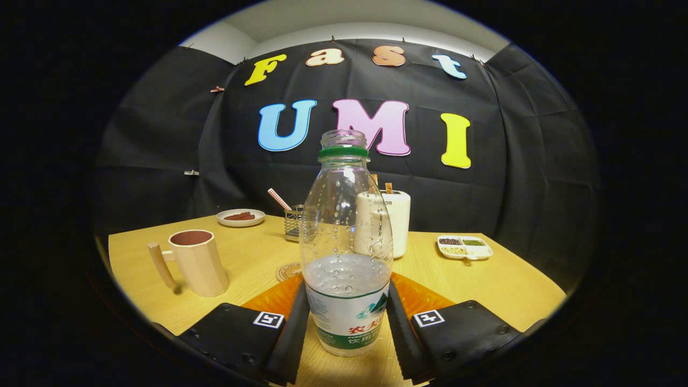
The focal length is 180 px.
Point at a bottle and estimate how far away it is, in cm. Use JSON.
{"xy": [345, 231], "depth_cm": 9.0}
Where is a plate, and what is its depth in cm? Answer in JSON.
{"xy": [235, 223], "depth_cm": 51.4}
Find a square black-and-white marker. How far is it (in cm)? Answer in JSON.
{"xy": [428, 317], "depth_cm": 6.1}
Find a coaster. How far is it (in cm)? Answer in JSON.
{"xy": [290, 270], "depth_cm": 28.3}
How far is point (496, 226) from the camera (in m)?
0.620
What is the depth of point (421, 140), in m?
0.649
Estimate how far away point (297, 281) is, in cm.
11.6
